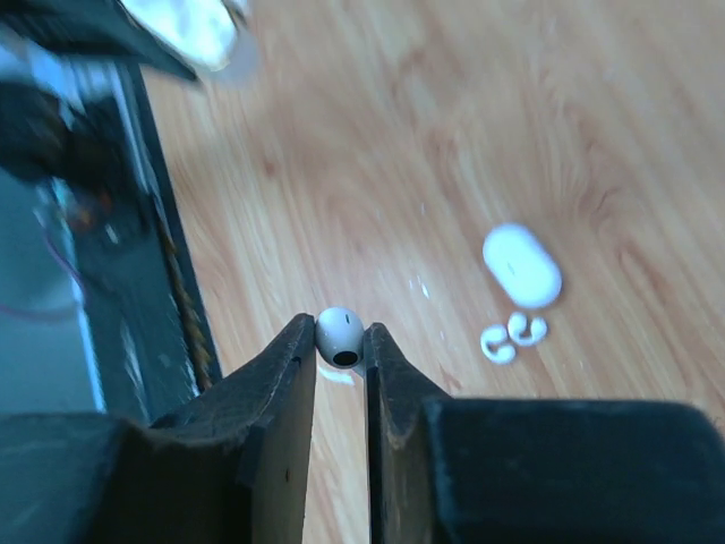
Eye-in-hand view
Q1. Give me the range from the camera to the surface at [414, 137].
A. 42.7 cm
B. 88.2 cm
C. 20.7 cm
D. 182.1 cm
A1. A

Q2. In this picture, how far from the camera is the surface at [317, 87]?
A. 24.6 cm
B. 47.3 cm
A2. B

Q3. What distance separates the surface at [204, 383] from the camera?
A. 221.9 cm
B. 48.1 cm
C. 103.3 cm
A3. B

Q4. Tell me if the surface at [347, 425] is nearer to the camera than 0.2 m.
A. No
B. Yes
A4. A

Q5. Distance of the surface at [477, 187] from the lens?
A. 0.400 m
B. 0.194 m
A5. A

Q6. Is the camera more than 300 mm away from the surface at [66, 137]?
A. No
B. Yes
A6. B

